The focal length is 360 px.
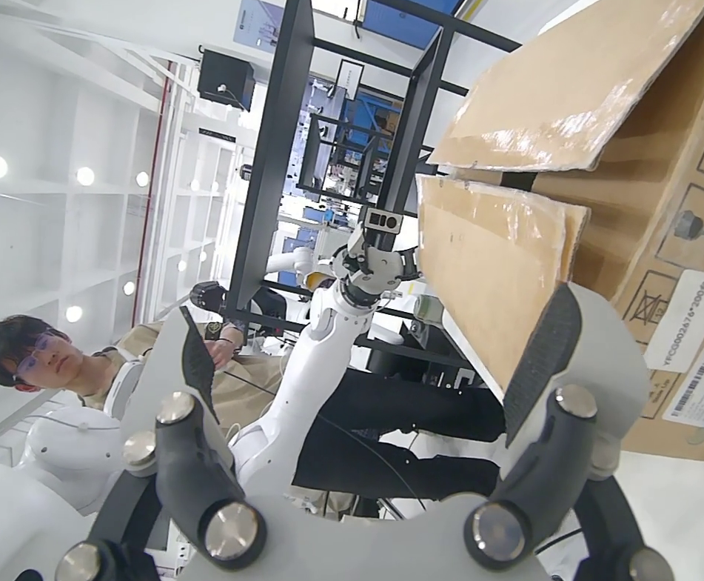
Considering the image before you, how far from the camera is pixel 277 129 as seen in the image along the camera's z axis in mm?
846

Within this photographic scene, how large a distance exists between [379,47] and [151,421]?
170.43 inches

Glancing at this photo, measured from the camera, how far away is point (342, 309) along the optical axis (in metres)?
0.57

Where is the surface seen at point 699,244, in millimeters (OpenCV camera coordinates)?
(152, -19, 138)

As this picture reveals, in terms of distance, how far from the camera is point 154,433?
0.265 ft

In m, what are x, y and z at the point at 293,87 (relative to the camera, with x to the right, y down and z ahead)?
(-0.157, -0.512, 0.896)

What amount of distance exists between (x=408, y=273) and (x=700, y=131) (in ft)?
1.26

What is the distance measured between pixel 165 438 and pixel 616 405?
3.68 inches

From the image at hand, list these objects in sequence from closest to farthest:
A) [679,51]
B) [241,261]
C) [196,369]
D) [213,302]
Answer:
[196,369] → [679,51] → [241,261] → [213,302]

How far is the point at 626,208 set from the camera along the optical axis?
149 millimetres

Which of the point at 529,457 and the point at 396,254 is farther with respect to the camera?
the point at 396,254

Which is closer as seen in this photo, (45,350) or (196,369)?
(196,369)

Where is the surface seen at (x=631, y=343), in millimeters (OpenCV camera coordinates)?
(61, 13, 74)

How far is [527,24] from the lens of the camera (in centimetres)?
185.5

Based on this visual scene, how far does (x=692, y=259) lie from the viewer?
14.1 cm

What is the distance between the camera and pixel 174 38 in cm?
346.2

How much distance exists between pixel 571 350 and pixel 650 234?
0.348 ft

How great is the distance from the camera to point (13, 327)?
0.91 metres

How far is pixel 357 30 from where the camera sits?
11.674 ft

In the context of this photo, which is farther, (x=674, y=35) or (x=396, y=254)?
(x=396, y=254)

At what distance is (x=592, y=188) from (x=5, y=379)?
4.112 feet

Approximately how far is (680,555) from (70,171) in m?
5.60

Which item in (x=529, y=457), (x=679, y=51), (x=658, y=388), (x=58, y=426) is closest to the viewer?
(x=529, y=457)
